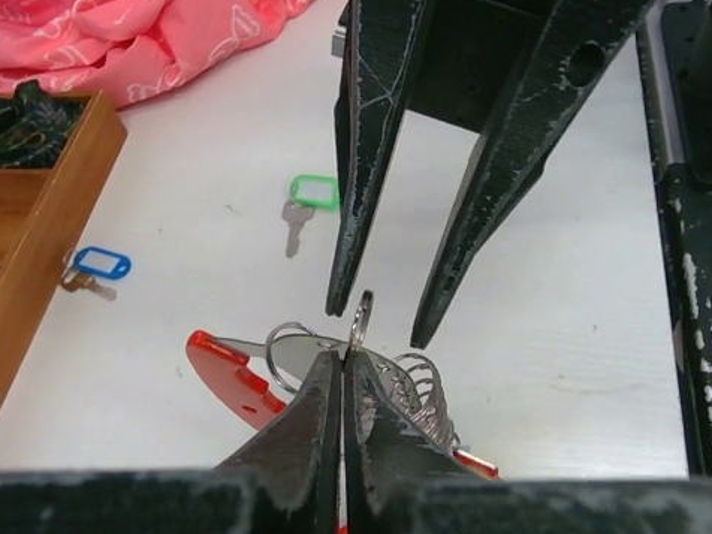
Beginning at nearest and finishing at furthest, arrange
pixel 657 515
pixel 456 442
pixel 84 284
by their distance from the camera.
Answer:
pixel 657 515 < pixel 456 442 < pixel 84 284

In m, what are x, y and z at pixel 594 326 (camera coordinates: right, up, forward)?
(0.147, -0.037, 0.358)

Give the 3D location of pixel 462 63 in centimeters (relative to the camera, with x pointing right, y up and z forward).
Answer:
(3.1, 5.9, 17.1)

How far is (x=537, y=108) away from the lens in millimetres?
136

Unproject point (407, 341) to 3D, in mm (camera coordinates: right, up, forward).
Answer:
(33, -48, 371)

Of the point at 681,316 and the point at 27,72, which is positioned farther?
the point at 27,72

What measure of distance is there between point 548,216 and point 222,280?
0.234 m

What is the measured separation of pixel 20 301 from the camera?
1.314ft

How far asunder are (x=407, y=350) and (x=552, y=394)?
0.295 ft

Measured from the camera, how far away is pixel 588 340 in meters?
0.354

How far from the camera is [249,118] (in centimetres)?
50.7

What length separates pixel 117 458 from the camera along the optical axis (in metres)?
0.355

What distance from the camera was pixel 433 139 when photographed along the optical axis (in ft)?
1.519

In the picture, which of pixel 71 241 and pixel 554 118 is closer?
pixel 554 118

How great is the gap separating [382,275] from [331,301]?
245mm

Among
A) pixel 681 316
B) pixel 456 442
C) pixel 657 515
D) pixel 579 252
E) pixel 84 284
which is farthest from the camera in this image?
pixel 84 284

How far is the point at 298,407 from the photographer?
104 millimetres

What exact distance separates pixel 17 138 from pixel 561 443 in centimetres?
44.3

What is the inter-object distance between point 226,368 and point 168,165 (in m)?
0.345

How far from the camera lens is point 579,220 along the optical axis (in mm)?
402

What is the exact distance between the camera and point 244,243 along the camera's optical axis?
1.423 feet

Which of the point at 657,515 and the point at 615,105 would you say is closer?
the point at 657,515

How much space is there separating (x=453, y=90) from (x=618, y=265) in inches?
9.76
